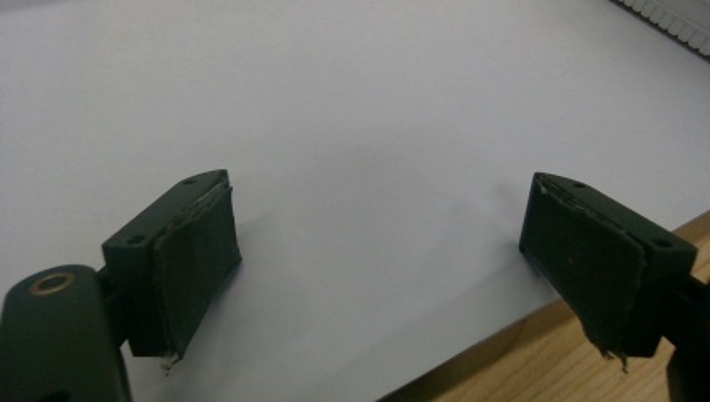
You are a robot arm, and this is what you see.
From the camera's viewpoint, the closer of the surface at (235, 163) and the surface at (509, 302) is the surface at (509, 302).
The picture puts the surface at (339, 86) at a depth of 14.1 centimetres.
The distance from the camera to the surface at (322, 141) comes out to 12.5 centimetres.
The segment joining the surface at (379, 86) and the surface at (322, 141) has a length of 3.6 centimetres.
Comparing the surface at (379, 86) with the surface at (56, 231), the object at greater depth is the surface at (379, 86).
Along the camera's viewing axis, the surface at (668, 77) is 15.0 centimetres out.
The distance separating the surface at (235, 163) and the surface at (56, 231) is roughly 5.4 centimetres.
